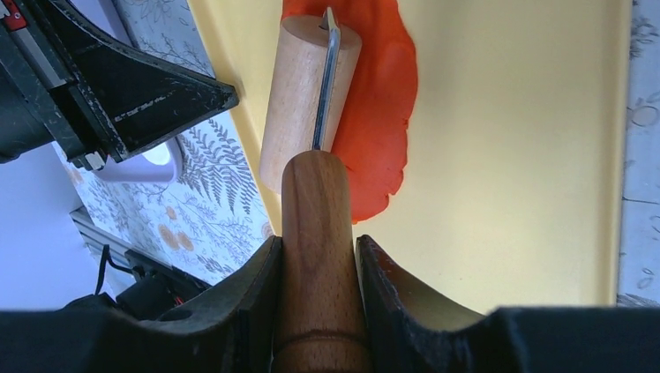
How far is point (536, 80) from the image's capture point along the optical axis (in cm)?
16.1

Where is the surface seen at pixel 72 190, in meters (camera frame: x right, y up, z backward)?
(-0.487, -0.007, -0.709)

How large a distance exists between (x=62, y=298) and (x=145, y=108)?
0.696 meters

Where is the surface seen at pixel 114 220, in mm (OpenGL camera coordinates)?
(-331, -53, -575)

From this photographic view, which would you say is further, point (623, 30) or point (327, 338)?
point (623, 30)

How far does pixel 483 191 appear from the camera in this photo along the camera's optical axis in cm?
19.8

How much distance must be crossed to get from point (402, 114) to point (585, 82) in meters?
0.081

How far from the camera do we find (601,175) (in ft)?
0.537

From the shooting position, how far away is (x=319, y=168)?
0.485ft

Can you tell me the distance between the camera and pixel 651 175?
155 millimetres

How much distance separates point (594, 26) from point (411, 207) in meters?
0.124

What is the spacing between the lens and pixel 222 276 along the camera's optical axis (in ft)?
1.446

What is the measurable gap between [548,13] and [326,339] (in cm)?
14.5

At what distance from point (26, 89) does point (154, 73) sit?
0.065 metres

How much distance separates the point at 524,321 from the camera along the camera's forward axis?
0.033 m

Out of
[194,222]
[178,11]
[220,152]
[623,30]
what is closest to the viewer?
[623,30]

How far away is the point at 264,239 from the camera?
34.8cm

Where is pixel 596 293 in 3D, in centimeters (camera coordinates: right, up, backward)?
(13.3, -5.3, -18.9)

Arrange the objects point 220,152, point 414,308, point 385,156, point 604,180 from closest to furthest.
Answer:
point 414,308 < point 604,180 < point 385,156 < point 220,152

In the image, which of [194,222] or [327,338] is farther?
[194,222]

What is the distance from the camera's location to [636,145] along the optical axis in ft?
0.502

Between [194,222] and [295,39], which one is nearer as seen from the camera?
[295,39]
